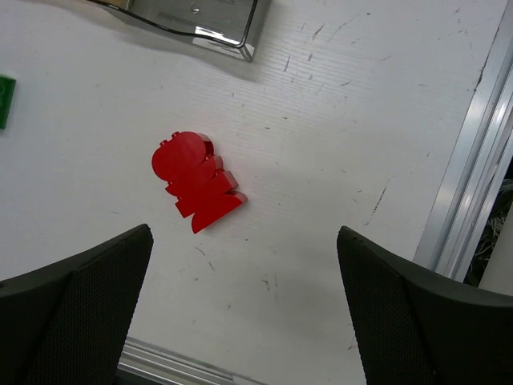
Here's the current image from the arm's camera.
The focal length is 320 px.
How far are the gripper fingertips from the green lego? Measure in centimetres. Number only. 39.4
